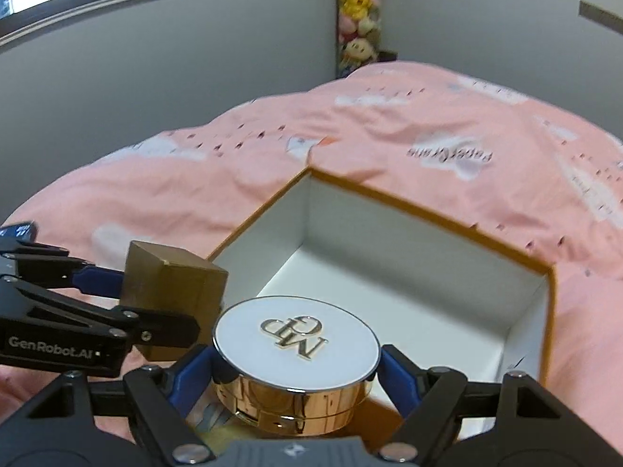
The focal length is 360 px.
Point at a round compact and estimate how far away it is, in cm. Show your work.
Location: (297, 372)
Opposite edges: (223, 365), (376, 367)
Span in the image = √((376 − 223)² + (367 − 365)²) = 153 px
Physical span ≈ 5.4 cm
Distance = focal length × physical span ÷ span in the image = 360 × 5.4 ÷ 153 = 12.7 cm
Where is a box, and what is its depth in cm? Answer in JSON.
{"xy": [455, 297], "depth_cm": 40.1}
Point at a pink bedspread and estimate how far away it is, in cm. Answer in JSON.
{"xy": [484, 154], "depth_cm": 56.9}
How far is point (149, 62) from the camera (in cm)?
120.5
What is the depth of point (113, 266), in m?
0.343
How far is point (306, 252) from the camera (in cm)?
46.4
